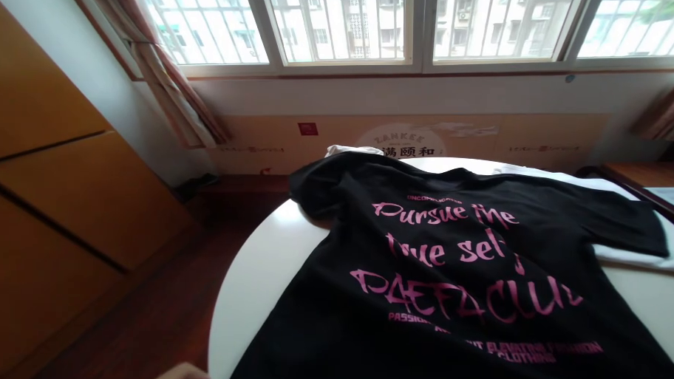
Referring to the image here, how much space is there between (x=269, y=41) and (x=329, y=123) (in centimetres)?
56.6

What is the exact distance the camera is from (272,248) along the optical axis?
481 millimetres

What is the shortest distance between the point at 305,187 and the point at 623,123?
1639 mm

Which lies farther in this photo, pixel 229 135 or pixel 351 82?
pixel 229 135

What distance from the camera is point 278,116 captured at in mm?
1483

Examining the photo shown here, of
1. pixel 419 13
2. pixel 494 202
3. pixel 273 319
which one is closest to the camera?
pixel 273 319

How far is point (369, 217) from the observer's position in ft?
1.441

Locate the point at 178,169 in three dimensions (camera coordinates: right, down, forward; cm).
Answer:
(-97.6, -17.9, 178.1)

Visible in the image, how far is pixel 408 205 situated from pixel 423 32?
1152 mm

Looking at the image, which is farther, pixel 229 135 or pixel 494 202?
pixel 229 135

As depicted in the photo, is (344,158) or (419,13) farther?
(419,13)

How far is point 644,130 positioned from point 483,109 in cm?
84.9

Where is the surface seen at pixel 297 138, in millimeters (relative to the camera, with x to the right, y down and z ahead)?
(-238, -435, 1554)

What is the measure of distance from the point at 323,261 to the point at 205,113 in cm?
139.3

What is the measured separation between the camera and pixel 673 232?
0.983 ft

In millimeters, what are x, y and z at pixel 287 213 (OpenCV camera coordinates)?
(-102, 70, 576)

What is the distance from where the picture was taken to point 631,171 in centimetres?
85.4

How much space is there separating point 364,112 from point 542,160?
46.01 inches

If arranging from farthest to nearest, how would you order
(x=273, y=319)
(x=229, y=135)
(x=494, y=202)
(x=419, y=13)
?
(x=229, y=135) → (x=419, y=13) → (x=494, y=202) → (x=273, y=319)

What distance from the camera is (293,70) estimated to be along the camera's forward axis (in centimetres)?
126.2

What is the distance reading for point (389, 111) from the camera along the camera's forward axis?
4.184 ft

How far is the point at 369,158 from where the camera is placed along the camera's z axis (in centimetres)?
57.4

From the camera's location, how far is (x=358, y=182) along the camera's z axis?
51.7cm
